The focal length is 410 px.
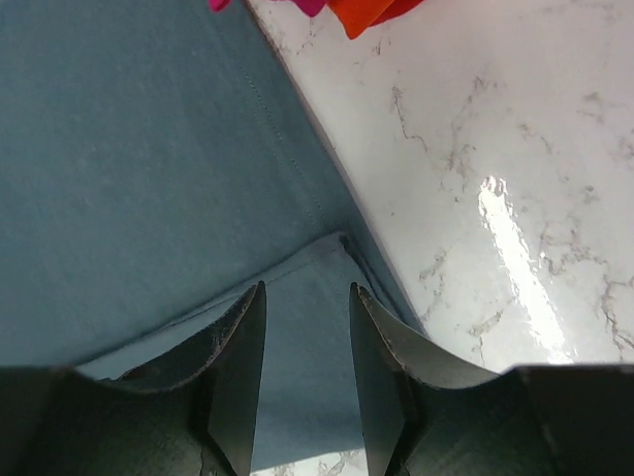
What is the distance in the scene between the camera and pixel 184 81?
19.2cm

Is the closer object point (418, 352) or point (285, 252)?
point (418, 352)

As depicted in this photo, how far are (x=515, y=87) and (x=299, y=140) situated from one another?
3.49 inches

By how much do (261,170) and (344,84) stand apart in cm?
5.4

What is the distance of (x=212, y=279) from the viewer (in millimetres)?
211

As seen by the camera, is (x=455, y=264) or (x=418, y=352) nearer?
(x=418, y=352)

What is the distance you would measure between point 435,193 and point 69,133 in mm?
196

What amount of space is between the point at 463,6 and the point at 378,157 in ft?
0.209

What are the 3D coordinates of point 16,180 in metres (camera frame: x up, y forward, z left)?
(0.035, 0.237, 0.181)

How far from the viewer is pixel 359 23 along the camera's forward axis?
113mm

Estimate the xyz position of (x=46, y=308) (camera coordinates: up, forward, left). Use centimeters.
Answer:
(-4.5, 25.3, 17.2)

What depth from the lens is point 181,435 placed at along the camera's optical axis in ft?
0.180

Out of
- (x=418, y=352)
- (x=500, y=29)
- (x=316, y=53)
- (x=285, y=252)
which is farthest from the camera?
(x=285, y=252)

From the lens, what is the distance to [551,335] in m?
0.167

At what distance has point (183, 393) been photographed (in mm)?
56

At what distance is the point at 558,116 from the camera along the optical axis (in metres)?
0.150

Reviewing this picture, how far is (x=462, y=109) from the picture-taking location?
0.159 metres

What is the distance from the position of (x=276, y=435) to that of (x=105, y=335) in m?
0.119

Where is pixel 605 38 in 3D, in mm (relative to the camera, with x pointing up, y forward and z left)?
(70, 141, -101)

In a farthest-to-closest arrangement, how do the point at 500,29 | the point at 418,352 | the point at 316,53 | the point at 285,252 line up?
the point at 285,252 → the point at 316,53 → the point at 500,29 → the point at 418,352

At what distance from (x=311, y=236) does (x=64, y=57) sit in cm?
16.2

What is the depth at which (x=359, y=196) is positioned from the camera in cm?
17.9

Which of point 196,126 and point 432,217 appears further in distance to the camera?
point 196,126
